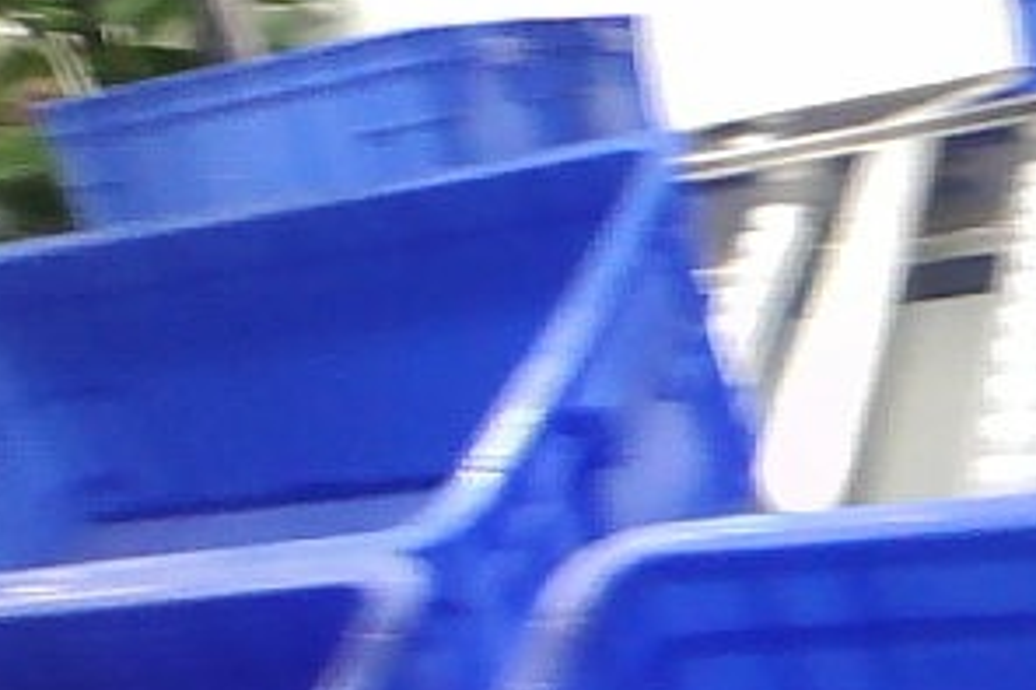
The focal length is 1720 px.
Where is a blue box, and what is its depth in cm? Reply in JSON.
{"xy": [355, 117], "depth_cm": 163.4}
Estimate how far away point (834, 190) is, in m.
1.127
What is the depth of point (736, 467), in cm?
78.1
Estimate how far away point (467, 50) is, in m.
1.679
